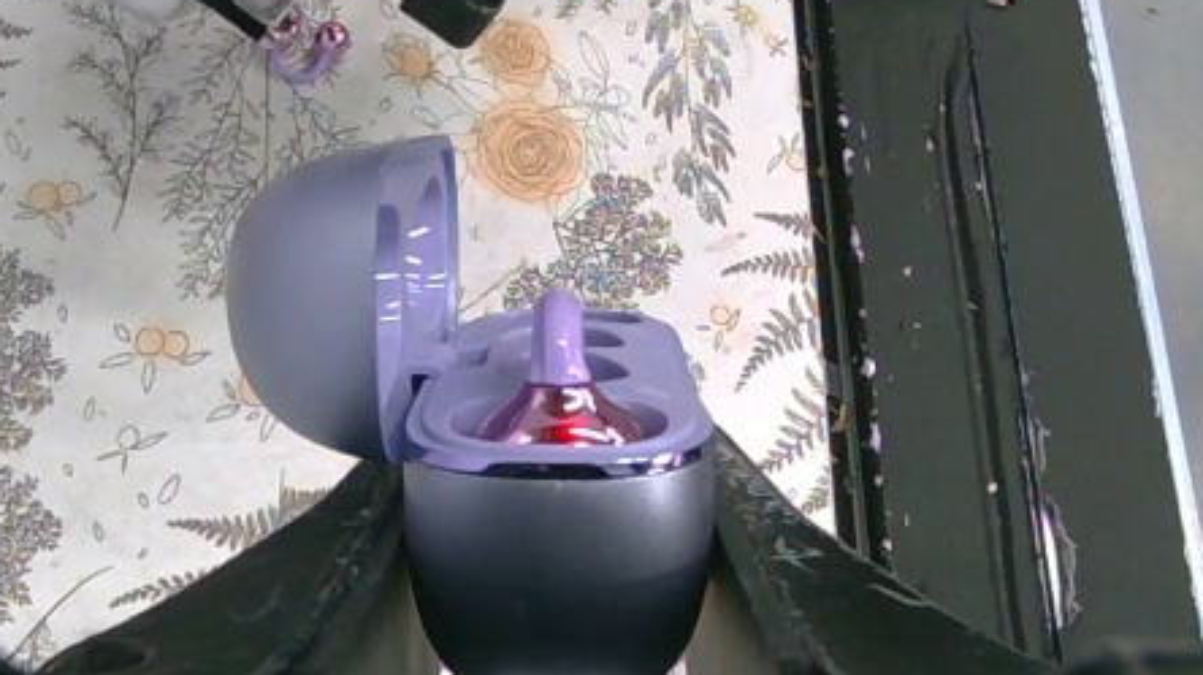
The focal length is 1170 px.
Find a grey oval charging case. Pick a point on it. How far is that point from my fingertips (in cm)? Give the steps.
Where the fingertips would meet: at (562, 446), depth ≈ 14.9 cm
Grey oval charging case: at (554, 529), depth ≈ 9.2 cm
Forward = object depth − fingertip depth = 9.2 − 14.9 = -5.7 cm
Right of the fingertips ≈ 0.0 cm
Down from the fingertips ≈ -0.1 cm
Straight-line distance = √(forward² + right² + down²) = √((-5.7)² + 0.0² + (-0.1)²) = 5.7 cm
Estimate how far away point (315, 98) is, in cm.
41.2
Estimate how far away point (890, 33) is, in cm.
47.5
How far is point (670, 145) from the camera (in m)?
0.438
